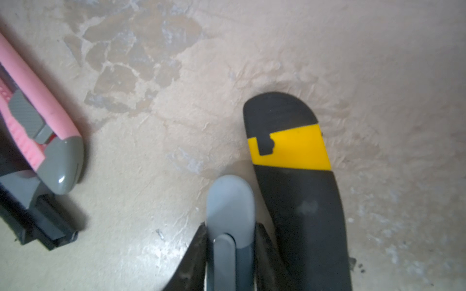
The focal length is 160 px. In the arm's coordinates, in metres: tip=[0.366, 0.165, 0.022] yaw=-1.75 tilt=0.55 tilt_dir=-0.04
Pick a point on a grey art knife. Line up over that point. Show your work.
Grey art knife: pixel (229, 198)
Going straight down, the gripper lands at: (231, 237)
Error right in the image ≈ 0.001 m
Error up in the image ≈ 0.023 m
Image right, in the arm's axes = (cos(yaw), sin(yaw)) = (cos(-1.75), sin(-1.75)) = (-0.178, -0.984)
Image up, in the arm's axes = (-sin(yaw), cos(yaw)) = (0.984, -0.178)
Move = error right × image right + error up × image up = 0.001 × (-0.178, -0.984) + 0.023 × (0.984, -0.178) = (0.022, -0.005) m
New position = tip + move = (0.366, 0.165) + (0.022, -0.005) = (0.388, 0.160) m
Length of the move = √(0.022² + (-0.005)²) = 0.023 m
Lined up to begin with (within 0.02 m)? 0.023 ≥ 0.02, so no
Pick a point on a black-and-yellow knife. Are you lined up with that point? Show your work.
Black-and-yellow knife: pixel (297, 176)
Going straight down, the gripper lands at: (231, 237)
Error right in the image ≈ 0.034 m
Error up in the image ≈ 0.035 m
Image right, in the arm's axes = (cos(yaw), sin(yaw)) = (cos(-1.75), sin(-1.75)) = (-0.178, -0.984)
Image up, in the arm's axes = (-sin(yaw), cos(yaw)) = (0.984, -0.178)
Move = error right × image right + error up × image up = 0.034 × (-0.178, -0.984) + 0.035 × (0.984, -0.178) = (0.028, -0.040) m
New position = tip + move = (0.366, 0.165) + (0.028, -0.040) = (0.394, 0.125) m
Length of the move = √(0.028² + (-0.040)²) = 0.049 m
Lined up (within 0.02 m)? 0.049 ≥ 0.02, so no
